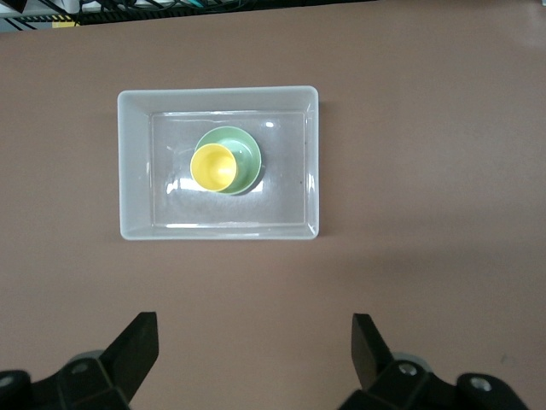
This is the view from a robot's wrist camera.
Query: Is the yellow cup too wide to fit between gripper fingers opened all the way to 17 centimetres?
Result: no
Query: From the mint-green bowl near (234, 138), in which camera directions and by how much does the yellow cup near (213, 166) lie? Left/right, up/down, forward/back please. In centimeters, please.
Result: left: 2.8, then down: 5.8, then back: 5.6
